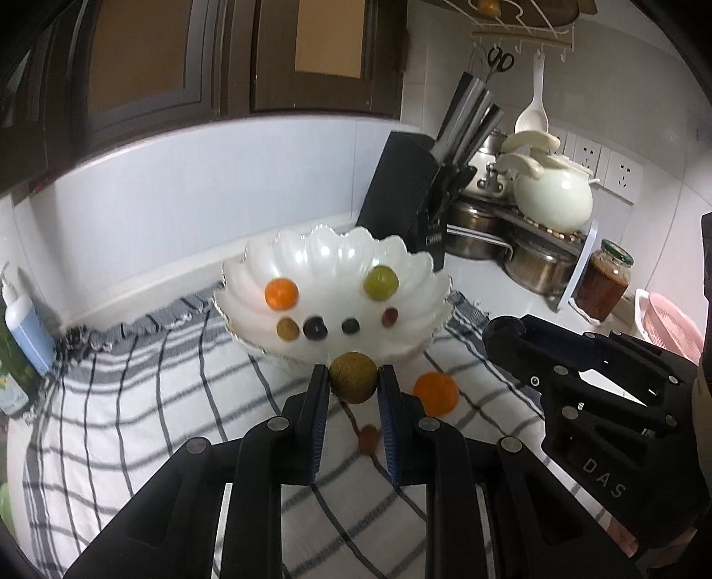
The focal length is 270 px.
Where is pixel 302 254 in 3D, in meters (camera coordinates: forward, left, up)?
(0.412, 0.078, 0.074)

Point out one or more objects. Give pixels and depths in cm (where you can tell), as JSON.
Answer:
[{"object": "small reddish fruit", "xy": [368, 439], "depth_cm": 21.8}, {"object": "sauce jar", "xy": [603, 285]}, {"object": "white scalloped bowl", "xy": [249, 285], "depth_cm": 34.8}, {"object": "cream pot", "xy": [552, 196], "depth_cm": 32.3}, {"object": "orange fruit", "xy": [436, 394], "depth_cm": 23.7}, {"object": "brown-green round fruit", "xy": [354, 377], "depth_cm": 11.1}]

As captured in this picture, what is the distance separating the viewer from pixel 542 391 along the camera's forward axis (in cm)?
9.2

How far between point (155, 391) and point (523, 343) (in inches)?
13.47

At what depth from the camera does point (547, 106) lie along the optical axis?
1.206 feet

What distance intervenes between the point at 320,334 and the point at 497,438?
225 mm

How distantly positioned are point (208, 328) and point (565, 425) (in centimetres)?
37.4

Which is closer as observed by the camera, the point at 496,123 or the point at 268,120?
the point at 496,123

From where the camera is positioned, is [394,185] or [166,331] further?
[394,185]

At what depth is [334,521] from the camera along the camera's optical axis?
16.5 centimetres

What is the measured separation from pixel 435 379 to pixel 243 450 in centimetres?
21.7

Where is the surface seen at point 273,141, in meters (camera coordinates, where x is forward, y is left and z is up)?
(0.354, 0.121, 0.246)

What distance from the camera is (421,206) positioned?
36.7 cm

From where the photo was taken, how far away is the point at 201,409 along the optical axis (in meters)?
0.23

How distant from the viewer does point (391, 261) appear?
0.41 meters

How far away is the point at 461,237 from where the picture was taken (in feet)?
1.64

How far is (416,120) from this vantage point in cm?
51.4

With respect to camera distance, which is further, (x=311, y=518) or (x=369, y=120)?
(x=369, y=120)
